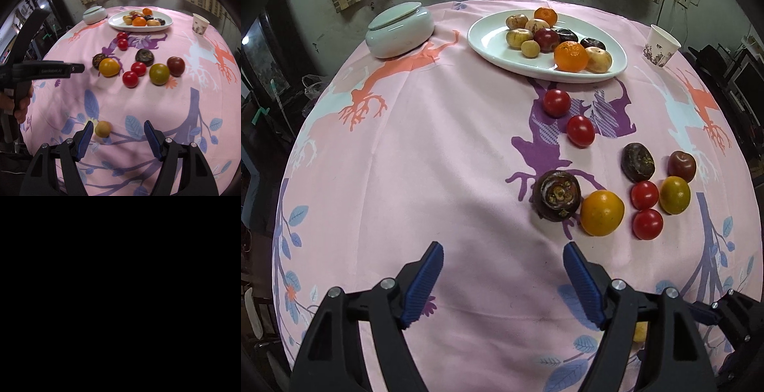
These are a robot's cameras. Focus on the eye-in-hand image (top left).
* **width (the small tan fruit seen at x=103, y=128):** 1.0 inches.
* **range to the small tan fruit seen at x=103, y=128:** 5.4 inches.
